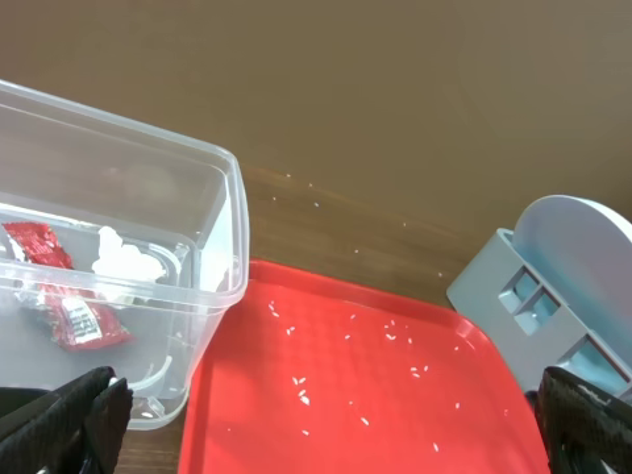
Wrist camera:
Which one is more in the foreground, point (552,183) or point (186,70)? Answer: point (186,70)
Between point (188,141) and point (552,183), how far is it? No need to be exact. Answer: around 0.58 meters
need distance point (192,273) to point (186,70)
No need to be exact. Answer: around 0.27 meters
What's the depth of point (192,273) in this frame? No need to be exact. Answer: around 0.37 meters
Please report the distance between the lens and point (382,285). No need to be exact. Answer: around 0.48 meters
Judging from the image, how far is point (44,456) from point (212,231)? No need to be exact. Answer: around 0.28 meters
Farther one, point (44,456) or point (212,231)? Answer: point (212,231)
